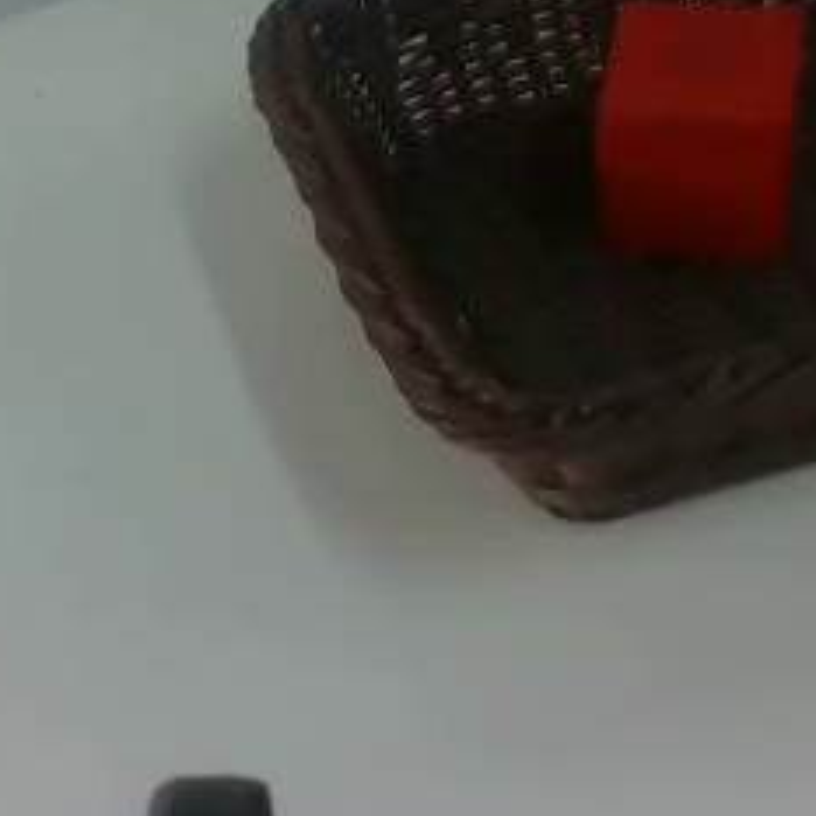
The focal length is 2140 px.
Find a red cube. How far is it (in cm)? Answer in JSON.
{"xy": [702, 131], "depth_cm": 55.5}
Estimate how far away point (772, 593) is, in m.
0.536
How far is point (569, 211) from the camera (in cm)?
61.3
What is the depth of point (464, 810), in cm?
50.7
